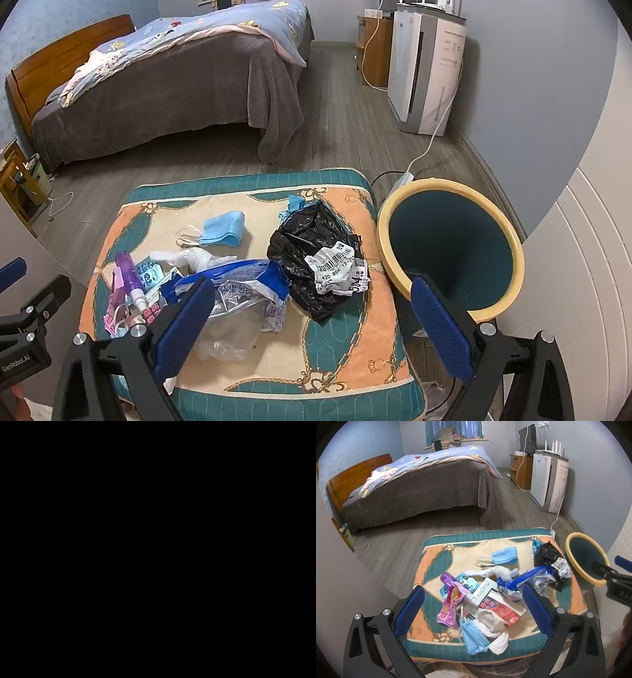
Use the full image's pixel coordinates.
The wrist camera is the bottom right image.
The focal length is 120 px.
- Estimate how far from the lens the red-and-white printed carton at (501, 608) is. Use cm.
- About 23.4 cm from the camera.
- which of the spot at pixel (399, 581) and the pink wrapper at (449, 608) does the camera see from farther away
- It's the spot at pixel (399, 581).
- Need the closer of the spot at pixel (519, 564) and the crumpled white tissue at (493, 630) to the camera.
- The crumpled white tissue at (493, 630) is closer.
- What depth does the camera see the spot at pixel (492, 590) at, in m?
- I'd estimate 0.292 m.
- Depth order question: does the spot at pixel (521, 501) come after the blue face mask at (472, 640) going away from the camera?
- yes
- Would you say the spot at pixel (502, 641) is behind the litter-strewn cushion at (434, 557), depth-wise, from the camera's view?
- no
